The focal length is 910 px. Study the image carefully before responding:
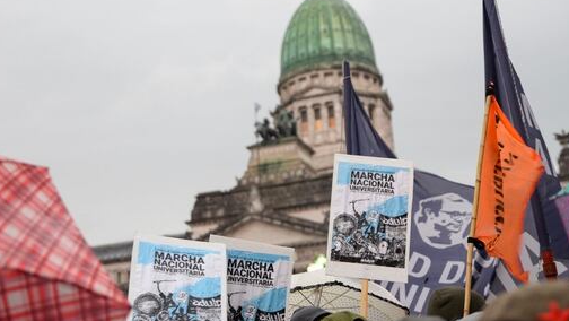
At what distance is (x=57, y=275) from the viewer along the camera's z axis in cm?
304

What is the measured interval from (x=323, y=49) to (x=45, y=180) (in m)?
61.6

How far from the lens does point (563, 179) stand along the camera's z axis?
148 ft

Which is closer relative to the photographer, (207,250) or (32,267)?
(32,267)

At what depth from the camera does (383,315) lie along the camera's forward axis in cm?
739

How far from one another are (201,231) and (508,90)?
4689 centimetres

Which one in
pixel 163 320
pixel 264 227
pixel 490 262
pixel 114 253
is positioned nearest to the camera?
pixel 163 320

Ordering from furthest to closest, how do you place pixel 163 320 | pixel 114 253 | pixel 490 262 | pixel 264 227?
pixel 114 253 > pixel 264 227 > pixel 490 262 > pixel 163 320

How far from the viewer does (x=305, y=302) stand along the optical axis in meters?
7.73

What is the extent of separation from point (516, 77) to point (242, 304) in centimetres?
311

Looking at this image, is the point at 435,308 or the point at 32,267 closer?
the point at 32,267

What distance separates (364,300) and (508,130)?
1504 millimetres

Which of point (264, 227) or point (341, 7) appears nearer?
point (264, 227)

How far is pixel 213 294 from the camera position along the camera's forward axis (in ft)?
18.2

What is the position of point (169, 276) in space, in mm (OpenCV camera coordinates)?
(-699, 706, 5536)

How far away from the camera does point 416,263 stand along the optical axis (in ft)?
28.7

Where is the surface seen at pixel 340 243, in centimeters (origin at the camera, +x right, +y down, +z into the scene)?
(39, 58, 636)

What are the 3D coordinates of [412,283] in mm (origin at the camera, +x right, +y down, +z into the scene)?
(1220, 1166, 8614)

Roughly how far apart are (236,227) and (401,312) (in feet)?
144

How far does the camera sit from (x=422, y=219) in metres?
8.88

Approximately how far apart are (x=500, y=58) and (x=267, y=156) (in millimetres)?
50248

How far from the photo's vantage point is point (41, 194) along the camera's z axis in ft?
10.7

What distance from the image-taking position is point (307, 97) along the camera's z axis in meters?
65.5
